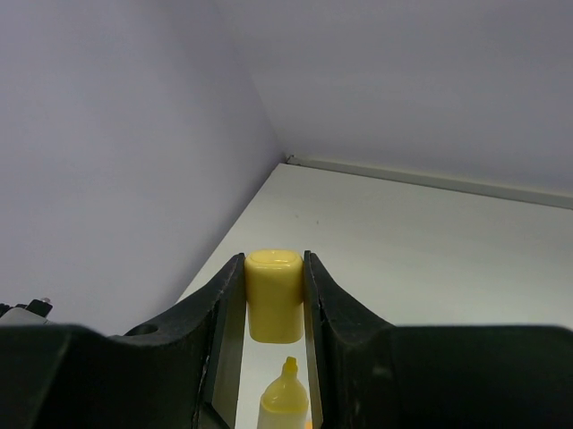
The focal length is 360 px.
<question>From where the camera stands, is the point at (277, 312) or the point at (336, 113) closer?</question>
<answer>point at (277, 312)</answer>
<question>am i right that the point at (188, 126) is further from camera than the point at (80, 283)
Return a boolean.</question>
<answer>True</answer>
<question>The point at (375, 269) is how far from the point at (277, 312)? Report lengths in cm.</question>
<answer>45.9</answer>
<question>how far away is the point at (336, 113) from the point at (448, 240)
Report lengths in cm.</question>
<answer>31.4</answer>
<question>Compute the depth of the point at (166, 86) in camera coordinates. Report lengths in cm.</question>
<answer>59.3</answer>
